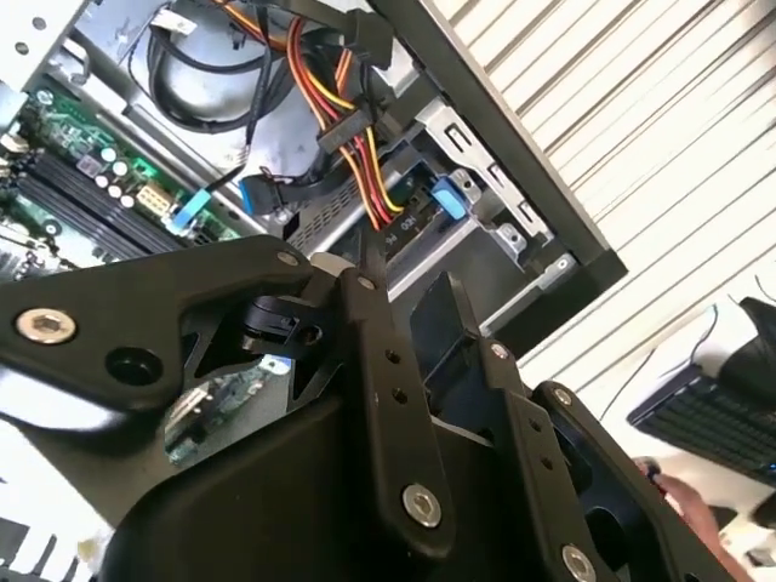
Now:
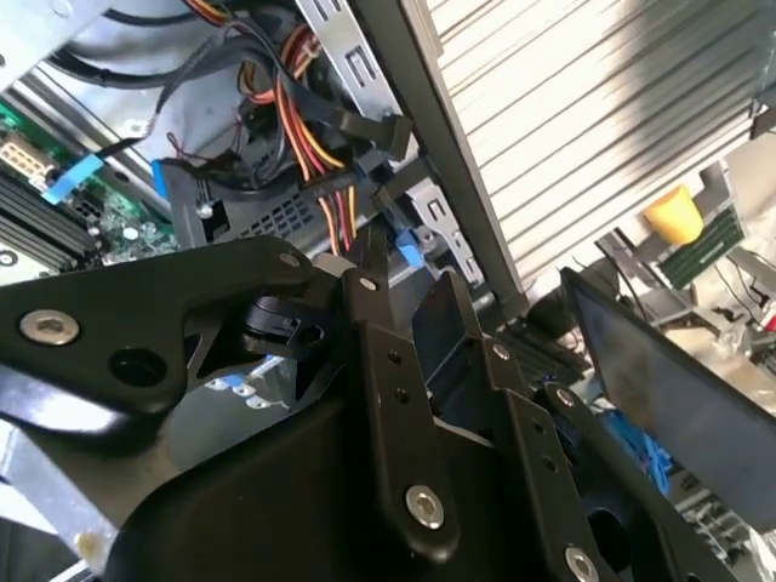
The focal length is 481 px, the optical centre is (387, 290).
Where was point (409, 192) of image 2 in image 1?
[418, 117]
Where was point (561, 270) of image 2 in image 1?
[744, 305]
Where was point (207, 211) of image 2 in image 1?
[284, 218]
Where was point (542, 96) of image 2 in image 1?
[649, 85]
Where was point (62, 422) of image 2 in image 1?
on the gripper
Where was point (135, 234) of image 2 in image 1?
hidden
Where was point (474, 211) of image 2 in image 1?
[504, 135]
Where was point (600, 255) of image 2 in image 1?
out of view
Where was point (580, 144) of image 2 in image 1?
[718, 135]
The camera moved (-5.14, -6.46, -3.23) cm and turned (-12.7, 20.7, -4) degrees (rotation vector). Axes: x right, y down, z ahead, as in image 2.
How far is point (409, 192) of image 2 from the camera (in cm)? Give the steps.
Same point in image 1: (418, 117)
Lens distortion: small
Without the rotation = (418, 117) rotated by (12.7, -20.7, 4) degrees = (251, -31)
Disparity in y = -31 - 192 = -223 px
Pixels from centre = -31 - 290 = -321 px
Depth = (focal length * move down - pixels from centre * move ahead) / disparity = (481 * (-6.46) - (-321) * (-3.23)) / (-223) = (-3107.26 - 1036.83) / (-223) = -4144.09 / (-223) = 18.6 cm
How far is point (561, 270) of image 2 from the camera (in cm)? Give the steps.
Same point in image 1: (744, 305)
Lens distortion: small
Without the rotation = (744, 305) rotated by (12.7, -20.7, 4) degrees = (528, 218)
Disparity in y = 218 - 270 = -52 px
Pixels from centre = 218 - 290 = -72 px
Depth = (focal length * move down - pixels from centre * move ahead) / disparity = (481 * (-6.46) - (-72) * (-3.23)) / (-52) = (-3107.26 - 232.56) / (-52) = -3339.82 / (-52) = 64.2 cm
